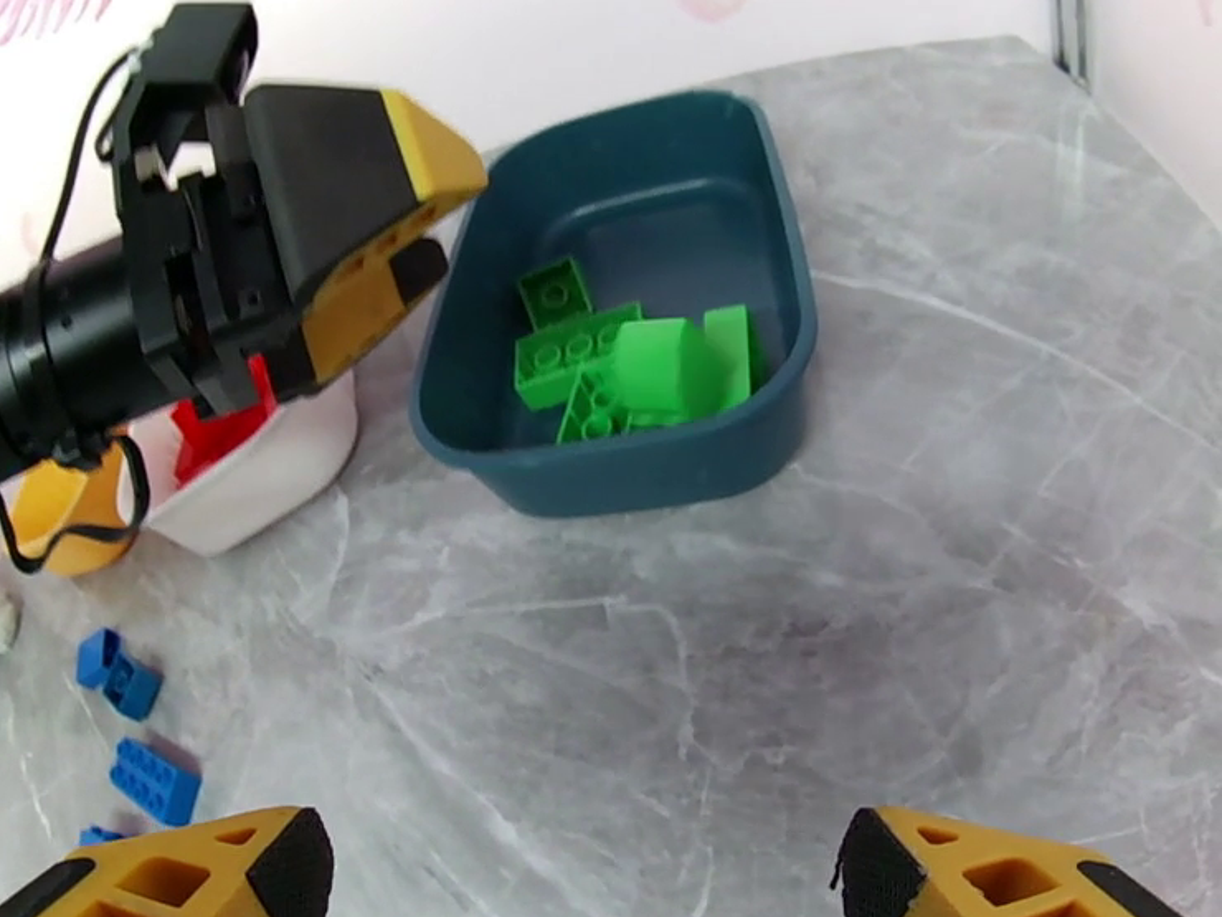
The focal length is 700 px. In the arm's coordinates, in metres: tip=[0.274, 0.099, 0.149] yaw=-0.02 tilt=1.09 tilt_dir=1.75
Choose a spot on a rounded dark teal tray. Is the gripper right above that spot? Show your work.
Rounded dark teal tray: at (664, 194)
Where the gripper would land: (742, 874)
Offset right in the picture ≈ 0.005 m (measured in the arm's xy plane; from this camera angle, the point appears left of the landing spot)
Offset up in the picture ≈ 0.356 m
Picture right, in the arm's axes = (cos(yaw), sin(yaw)) = (cos(-0.02), sin(-0.02)) = (1.000, -0.020)
Picture up, in the arm's axes = (-sin(yaw), cos(yaw)) = (0.020, 1.000)
Move = offset right × picture right + offset up × picture up = 0.005 × (1.000, -0.020) + 0.356 × (0.020, 1.000) = (0.012, 0.356) m
New position = tip + move = (0.274, 0.099) + (0.012, 0.356) = (0.286, 0.455) m
Distance to move = √(0.012² + 0.356²) = 0.356 m
Lined up (within 0.02 m)? 0.356 ≥ 0.02, so no
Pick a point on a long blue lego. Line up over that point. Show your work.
Long blue lego: at (164, 790)
Where the gripper would land: (742, 874)
Offset right in the picture ≈ -0.279 m
Offset up in the picture ≈ 0.026 m
Picture right, in the arm's axes = (cos(yaw), sin(yaw)) = (cos(-0.02), sin(-0.02)) = (1.000, -0.020)
Picture up, in the arm's axes = (-sin(yaw), cos(yaw)) = (0.020, 1.000)
Move = offset right × picture right + offset up × picture up = -0.279 × (1.000, -0.020) + 0.026 × (0.020, 1.000) = (-0.278, 0.032) m
New position = tip + move = (0.274, 0.099) + (-0.278, 0.032) = (-0.004, 0.131) m
Distance to move = √((-0.278)² + 0.032²) = 0.280 m
Lined up before the move (within 0.02 m)? 0.280 ≥ 0.02, so no
